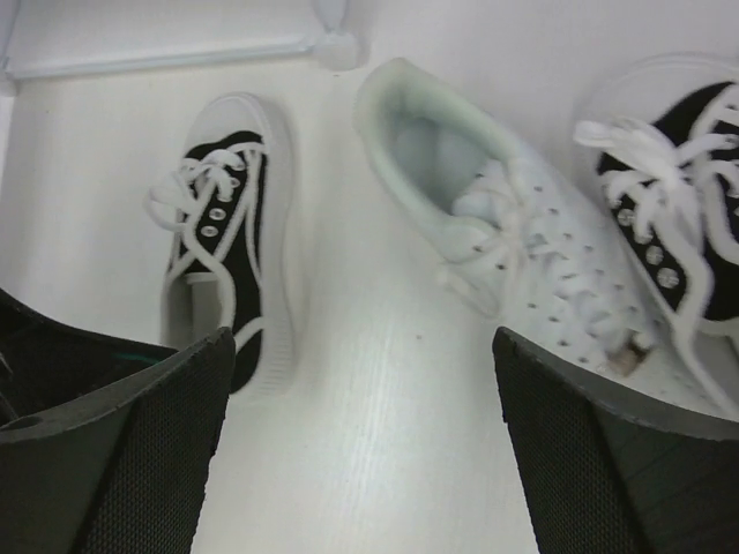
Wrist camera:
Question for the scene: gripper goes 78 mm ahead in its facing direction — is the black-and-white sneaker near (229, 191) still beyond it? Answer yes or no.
yes
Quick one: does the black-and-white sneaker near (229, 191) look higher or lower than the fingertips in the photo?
The black-and-white sneaker near (229, 191) is higher in the photo.
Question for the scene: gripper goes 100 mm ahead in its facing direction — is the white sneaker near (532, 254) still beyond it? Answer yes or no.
no
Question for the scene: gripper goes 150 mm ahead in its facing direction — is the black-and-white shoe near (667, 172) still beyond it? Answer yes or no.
no
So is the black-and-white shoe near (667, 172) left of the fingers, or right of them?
It's right for the black-and-white shoe near (667, 172).
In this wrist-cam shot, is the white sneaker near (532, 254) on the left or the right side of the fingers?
Right!
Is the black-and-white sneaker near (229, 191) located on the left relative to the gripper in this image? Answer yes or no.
yes
